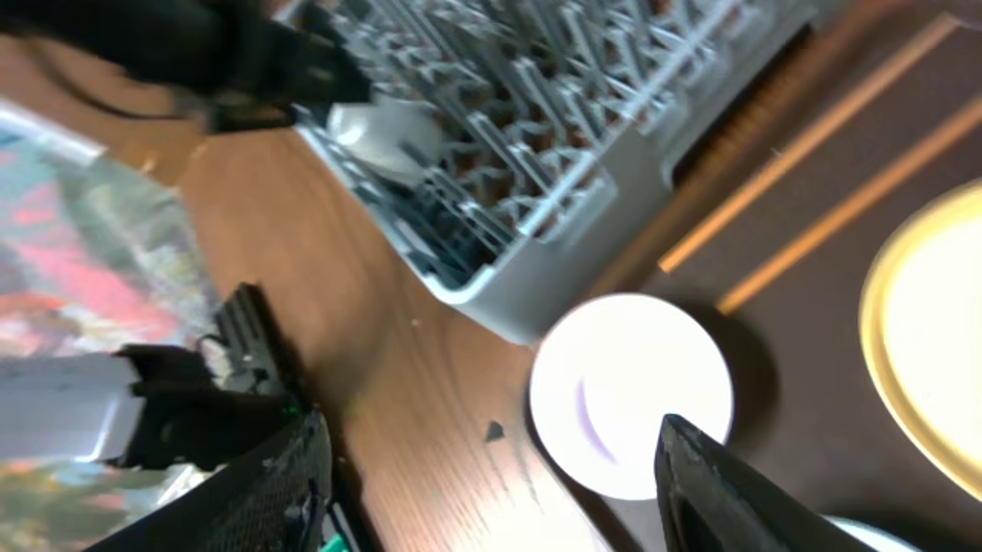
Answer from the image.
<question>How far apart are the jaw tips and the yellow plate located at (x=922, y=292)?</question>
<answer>About 30.8 centimetres.</answer>
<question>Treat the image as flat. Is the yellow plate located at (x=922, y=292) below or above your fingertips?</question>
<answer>Above.</answer>
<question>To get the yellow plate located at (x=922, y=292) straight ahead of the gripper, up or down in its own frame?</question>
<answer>Down.</answer>
